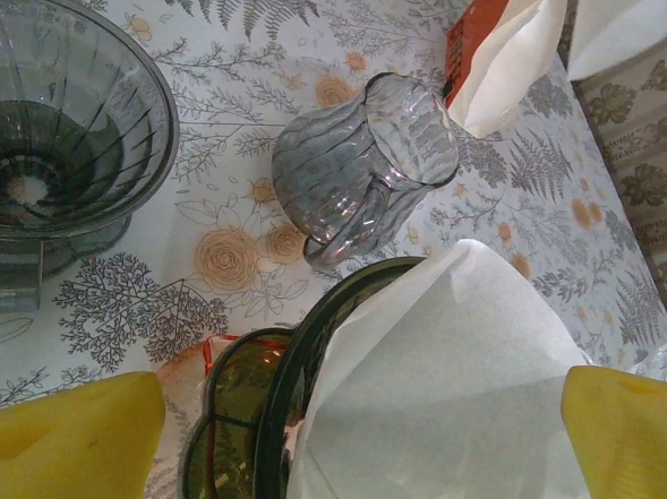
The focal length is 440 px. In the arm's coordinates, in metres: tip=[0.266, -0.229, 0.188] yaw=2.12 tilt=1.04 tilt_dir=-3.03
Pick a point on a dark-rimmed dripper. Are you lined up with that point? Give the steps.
Dark-rimmed dripper: pixel (310, 335)
Going straight down, the gripper lands at: (227, 409)
Gap right in the image ~ -0.007 m (measured in the arm's xy plane; from this camera angle, the point appears right of the landing spot)
Gap up in the image ~ 0.013 m
Image right, in the arm's axes = (cos(yaw), sin(yaw)) = (cos(2.12), sin(2.12)) = (-0.522, 0.853)
Image up, in the arm's axes = (-sin(yaw), cos(yaw)) = (-0.853, -0.522)
Move = gap right * image right + gap up * image up = -0.007 * (-0.522, 0.853) + 0.013 * (-0.853, -0.522) = (-0.007, -0.013) m
Goal = tip + move = (0.266, -0.229) + (-0.007, -0.013) = (0.259, -0.242) m
Distance to move = sqrt((-0.007)**2 + (-0.013)**2) = 0.015 m
Lined up (within 0.02 m)? 0.015 < 0.02, so yes
